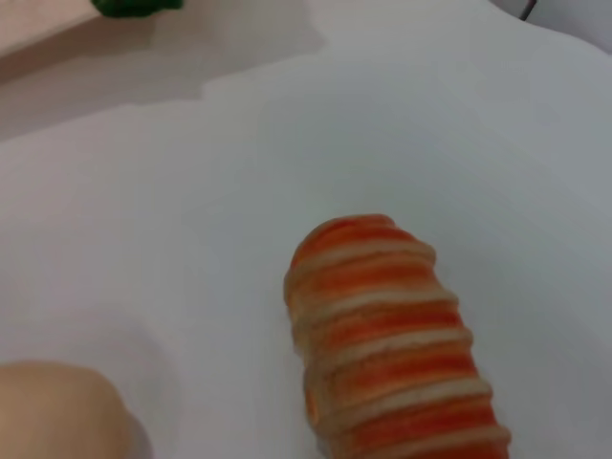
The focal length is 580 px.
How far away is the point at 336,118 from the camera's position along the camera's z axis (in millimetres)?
291

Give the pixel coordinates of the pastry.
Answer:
[57,412]

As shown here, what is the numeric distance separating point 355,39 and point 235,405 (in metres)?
0.21

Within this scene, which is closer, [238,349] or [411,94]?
[238,349]

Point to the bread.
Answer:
[392,335]

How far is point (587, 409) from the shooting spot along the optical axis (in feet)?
0.77

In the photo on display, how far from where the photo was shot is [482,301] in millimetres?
251

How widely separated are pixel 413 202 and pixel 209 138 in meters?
0.10

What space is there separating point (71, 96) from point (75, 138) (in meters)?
0.03

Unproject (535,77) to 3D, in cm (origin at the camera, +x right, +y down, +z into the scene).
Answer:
(12.6, -8.7, 33.1)

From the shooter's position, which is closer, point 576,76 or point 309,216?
point 309,216

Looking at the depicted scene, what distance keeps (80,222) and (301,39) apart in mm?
155

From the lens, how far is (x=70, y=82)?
27.5 cm

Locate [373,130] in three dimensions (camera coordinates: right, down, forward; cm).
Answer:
(3.1, -5.1, 29.1)

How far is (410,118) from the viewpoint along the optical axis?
0.983ft

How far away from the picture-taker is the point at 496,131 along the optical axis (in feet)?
1.00

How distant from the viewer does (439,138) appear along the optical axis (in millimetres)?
295

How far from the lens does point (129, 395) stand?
20.8cm

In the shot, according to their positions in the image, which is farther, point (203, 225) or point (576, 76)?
point (576, 76)
